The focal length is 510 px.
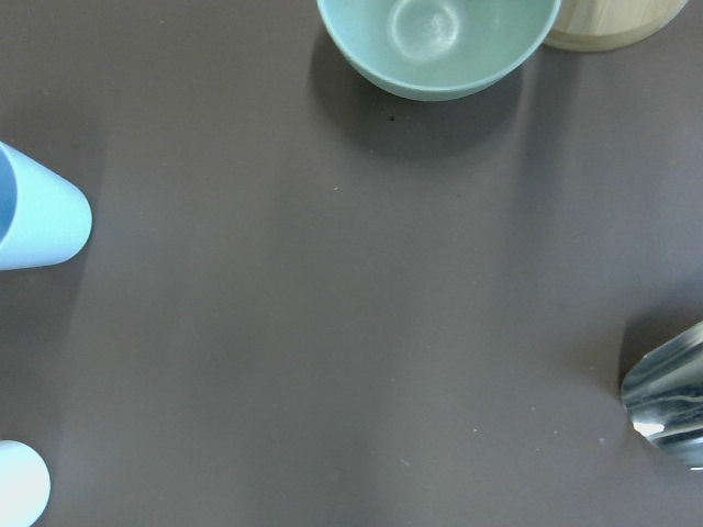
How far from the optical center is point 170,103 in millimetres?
338

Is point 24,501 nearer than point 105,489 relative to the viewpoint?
Yes

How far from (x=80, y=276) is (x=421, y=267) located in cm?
22.1

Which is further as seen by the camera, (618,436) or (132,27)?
(132,27)

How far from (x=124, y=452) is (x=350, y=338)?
0.526ft

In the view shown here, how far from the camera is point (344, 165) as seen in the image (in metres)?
0.328

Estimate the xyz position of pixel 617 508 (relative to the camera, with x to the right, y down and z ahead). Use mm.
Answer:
(158, 148, 303)

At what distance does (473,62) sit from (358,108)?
3.01 inches

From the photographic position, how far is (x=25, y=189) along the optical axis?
0.259 metres

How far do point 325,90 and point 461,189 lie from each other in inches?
4.33

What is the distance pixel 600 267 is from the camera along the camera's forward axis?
314 mm

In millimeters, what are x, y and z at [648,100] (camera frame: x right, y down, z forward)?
(187, -102, 321)

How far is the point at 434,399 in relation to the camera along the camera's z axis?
314mm

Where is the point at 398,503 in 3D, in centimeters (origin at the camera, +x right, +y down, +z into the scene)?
(2.8, 14.7, 31.0)

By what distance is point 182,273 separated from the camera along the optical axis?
1.076 ft

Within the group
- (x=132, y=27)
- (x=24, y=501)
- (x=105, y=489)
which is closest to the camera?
(x=24, y=501)

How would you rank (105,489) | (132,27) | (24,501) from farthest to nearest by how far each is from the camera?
(132,27) > (105,489) > (24,501)

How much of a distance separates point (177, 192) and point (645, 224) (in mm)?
298

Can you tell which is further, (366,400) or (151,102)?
(151,102)

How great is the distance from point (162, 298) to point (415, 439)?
0.603ft

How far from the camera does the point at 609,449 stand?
0.306 meters

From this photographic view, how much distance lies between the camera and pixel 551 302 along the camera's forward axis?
1.031 ft

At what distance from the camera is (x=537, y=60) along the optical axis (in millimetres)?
327
